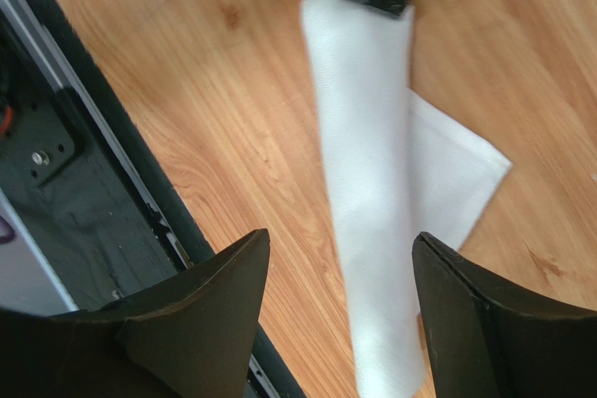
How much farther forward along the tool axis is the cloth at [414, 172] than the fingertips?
7.7 centimetres
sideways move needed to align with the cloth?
right by 4.8 centimetres
